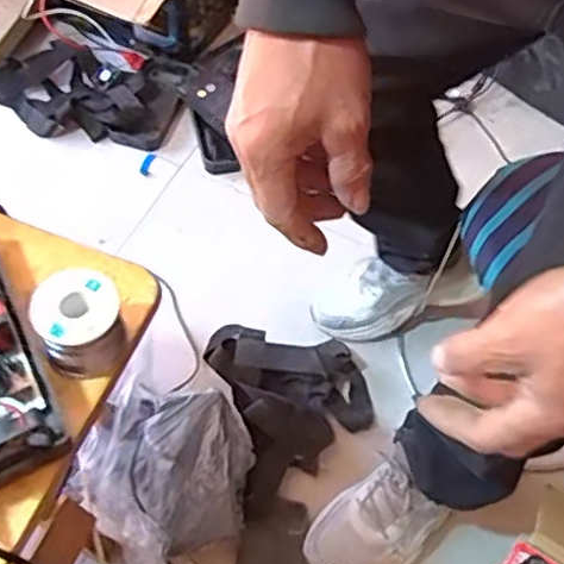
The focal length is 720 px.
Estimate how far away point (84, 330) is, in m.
0.443
